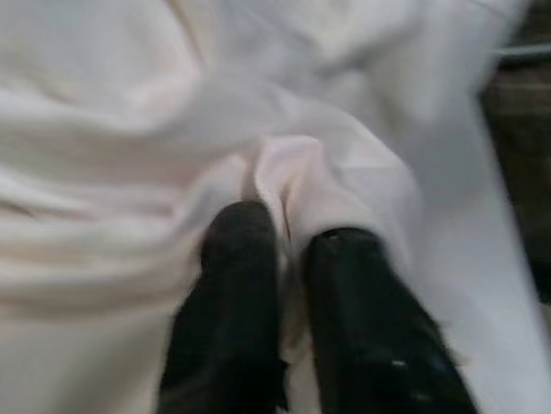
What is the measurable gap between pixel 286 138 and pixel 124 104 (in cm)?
3.7

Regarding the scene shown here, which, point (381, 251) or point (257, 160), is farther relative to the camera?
point (257, 160)

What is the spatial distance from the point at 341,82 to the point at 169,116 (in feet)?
0.222

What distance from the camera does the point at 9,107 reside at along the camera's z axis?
0.087 m

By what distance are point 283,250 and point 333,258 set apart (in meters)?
0.012

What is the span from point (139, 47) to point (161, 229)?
0.043 meters

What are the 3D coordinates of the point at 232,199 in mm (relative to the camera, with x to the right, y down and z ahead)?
(-9, -2, 97)

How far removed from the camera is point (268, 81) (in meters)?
0.116

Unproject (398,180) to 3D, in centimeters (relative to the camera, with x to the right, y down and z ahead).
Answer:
(3.0, -0.7, 11.5)

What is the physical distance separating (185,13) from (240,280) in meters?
0.069

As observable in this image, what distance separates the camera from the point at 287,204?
93 millimetres

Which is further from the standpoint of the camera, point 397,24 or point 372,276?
point 397,24

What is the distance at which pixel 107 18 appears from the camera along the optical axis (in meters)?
0.099

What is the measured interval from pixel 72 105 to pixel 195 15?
36 mm

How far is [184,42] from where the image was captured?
0.105 meters

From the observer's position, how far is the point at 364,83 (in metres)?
0.151

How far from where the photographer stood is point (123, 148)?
0.302 ft

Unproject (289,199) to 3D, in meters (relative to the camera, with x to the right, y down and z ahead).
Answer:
(0.003, -0.002, 0.094)

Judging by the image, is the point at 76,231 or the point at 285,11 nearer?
the point at 76,231

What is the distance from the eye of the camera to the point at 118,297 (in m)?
0.086

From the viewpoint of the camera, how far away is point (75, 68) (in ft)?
0.308

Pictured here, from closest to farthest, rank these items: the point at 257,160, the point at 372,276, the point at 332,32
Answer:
1. the point at 372,276
2. the point at 257,160
3. the point at 332,32

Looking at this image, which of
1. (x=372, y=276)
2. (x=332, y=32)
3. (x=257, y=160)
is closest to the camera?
(x=372, y=276)
